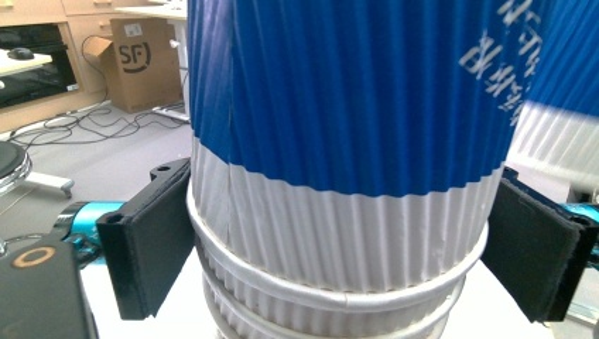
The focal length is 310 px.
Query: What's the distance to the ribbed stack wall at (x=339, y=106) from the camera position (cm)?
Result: Roughly 3.7 cm.
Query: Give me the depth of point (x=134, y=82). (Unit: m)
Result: Roughly 2.244 m.
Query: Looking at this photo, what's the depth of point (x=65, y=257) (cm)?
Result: Roughly 6.0 cm.
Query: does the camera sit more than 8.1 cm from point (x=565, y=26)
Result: Yes.
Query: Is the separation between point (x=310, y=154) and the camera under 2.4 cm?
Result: No.
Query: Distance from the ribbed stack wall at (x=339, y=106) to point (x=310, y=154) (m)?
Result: Roughly 0.007 m.
